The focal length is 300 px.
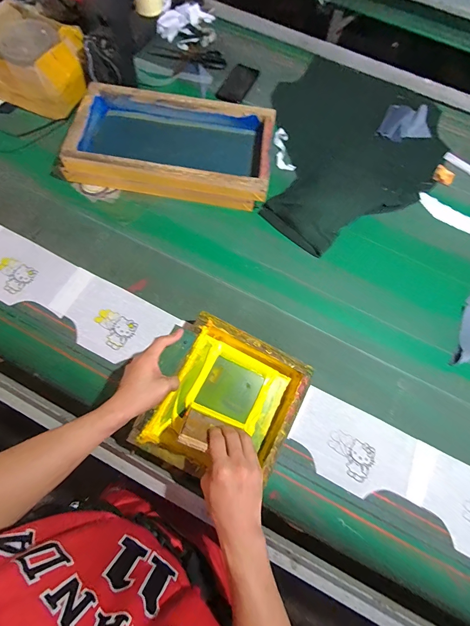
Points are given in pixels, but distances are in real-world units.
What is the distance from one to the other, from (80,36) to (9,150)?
0.350 meters

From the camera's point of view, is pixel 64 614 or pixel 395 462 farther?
pixel 395 462

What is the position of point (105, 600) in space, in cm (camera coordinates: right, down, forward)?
(-12.3, 27.3, 28.9)

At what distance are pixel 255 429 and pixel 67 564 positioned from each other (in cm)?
32.3

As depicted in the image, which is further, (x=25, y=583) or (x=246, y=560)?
(x=246, y=560)

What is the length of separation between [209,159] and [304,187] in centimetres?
26.2

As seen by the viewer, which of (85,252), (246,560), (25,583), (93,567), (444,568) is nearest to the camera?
(25,583)

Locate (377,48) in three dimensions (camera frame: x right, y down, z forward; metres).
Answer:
(0.669, -1.243, 1.431)

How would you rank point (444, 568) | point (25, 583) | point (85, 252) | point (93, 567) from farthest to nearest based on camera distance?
1. point (85, 252)
2. point (444, 568)
3. point (93, 567)
4. point (25, 583)

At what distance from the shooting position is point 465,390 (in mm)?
608

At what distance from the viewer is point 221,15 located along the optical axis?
1039 mm

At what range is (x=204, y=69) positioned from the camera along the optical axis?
92.3 cm

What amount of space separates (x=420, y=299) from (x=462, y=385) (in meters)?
0.200

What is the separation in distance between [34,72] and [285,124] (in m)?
0.635

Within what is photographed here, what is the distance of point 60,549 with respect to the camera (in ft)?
0.968

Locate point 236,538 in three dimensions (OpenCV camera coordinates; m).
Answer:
(0.002, 0.283, 0.383)

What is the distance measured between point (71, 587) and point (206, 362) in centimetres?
34.4

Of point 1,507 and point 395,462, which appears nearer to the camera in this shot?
point 1,507

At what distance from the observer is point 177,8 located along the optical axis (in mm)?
977

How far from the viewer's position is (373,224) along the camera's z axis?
2.422ft

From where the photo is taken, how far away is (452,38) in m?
1.300

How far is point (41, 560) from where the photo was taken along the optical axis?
26.9 cm

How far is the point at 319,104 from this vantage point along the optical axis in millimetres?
898
